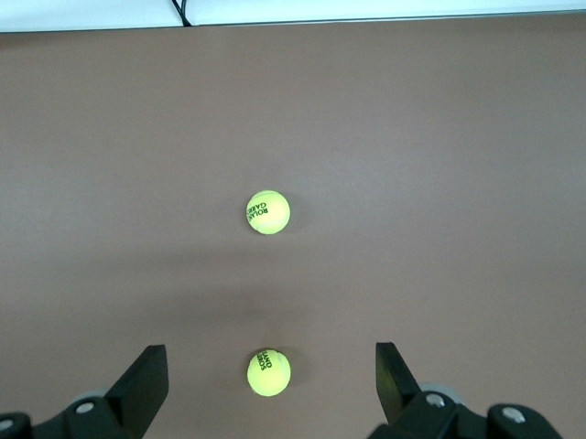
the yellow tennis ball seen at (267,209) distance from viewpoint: 525 mm.
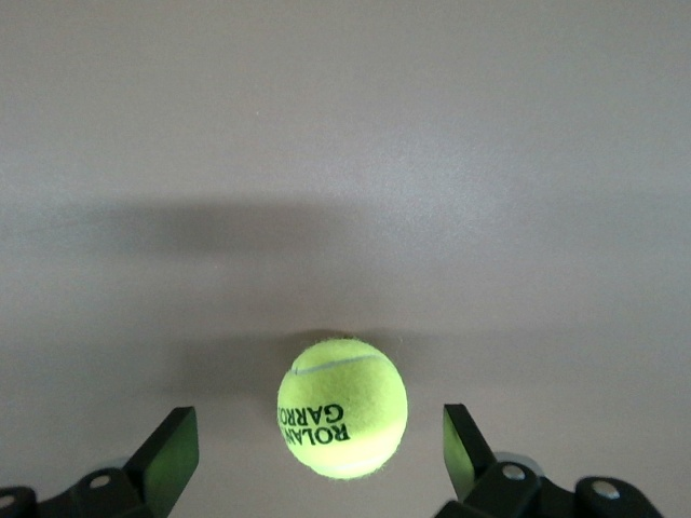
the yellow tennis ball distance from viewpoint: 193 mm.
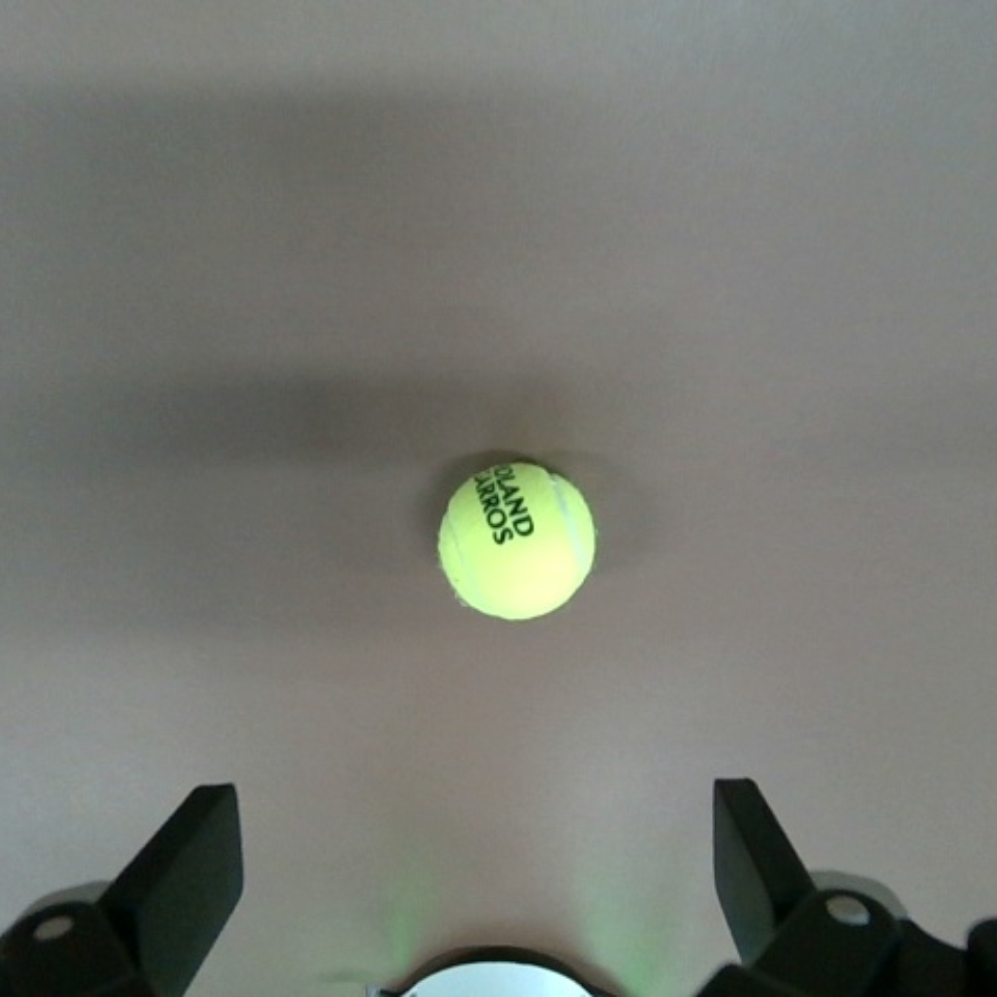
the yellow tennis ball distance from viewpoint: 318 mm.
